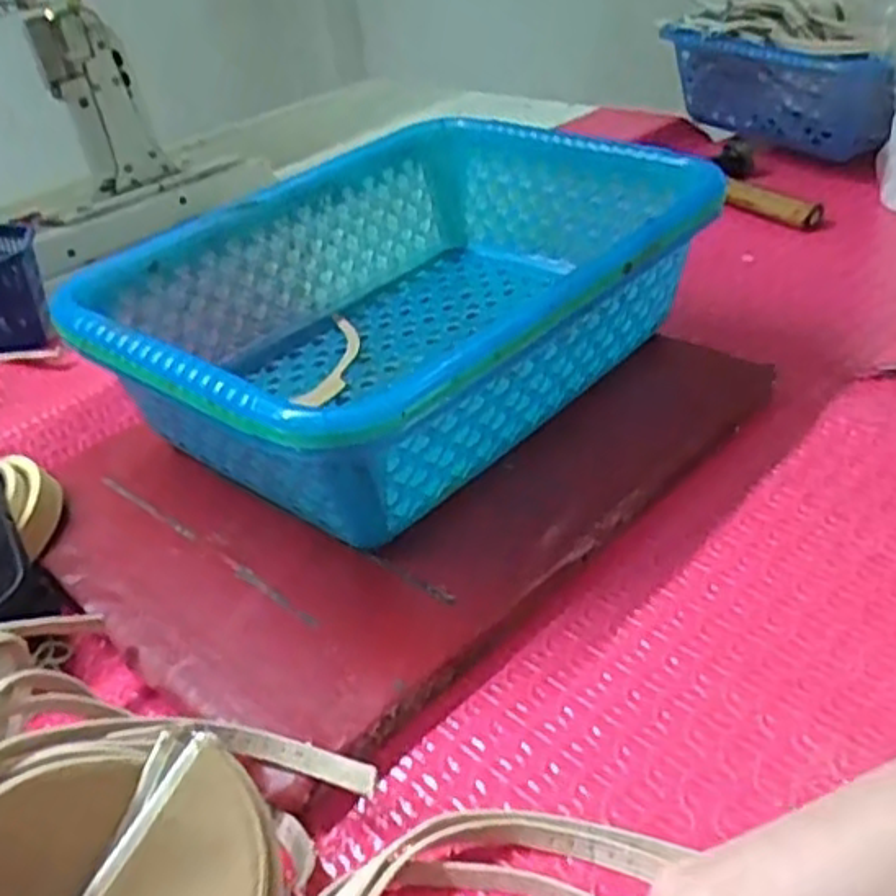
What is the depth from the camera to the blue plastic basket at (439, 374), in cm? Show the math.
Opposite edges: (148, 426), (720, 170)
True size across the view ≈ 39.3 cm
Apparent size = √((720 - 148)² + (426 - 170)²) = 627 px
Focal length ≈ 940 px
Depth = focal length × true size / apparent size = 940 × 39.3 / 627 = 58.9 cm
